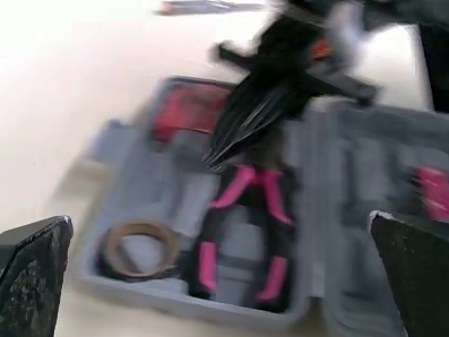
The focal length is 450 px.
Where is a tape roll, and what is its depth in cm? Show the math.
Position in the image: (113, 268)
Opposite edges: (100, 251), (180, 251)
Apparent size = 180 − 100 = 80 px
Real size ≈ 4.6 cm
Distance = focal length × real size ÷ apparent size = 450 × 4.6 ÷ 80 = 25.9 cm
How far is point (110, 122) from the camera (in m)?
0.323
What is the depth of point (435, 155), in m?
0.308
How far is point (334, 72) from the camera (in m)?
0.263
